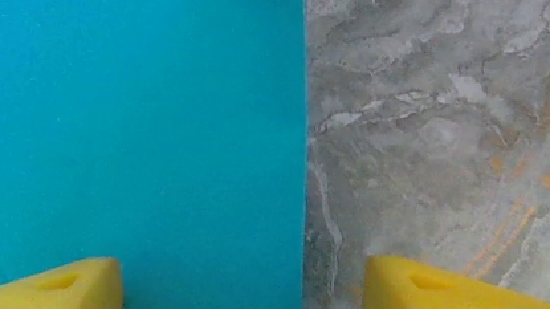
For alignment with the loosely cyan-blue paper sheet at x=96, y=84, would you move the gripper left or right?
Left.
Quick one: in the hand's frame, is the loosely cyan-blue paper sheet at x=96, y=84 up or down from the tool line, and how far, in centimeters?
2.7 centimetres up.
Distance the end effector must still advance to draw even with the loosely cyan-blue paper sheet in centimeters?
2.9 centimetres.
